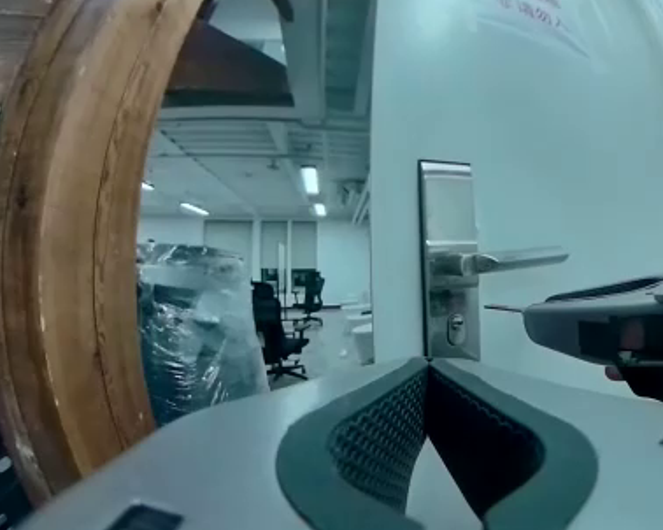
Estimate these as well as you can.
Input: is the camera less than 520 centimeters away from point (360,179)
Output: Yes
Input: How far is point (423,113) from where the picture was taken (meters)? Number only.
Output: 0.282
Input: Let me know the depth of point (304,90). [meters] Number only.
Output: 1.809
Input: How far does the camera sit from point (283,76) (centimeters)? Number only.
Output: 153.9
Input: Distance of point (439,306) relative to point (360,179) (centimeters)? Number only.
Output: 329.6
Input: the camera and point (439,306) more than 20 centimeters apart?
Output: Yes
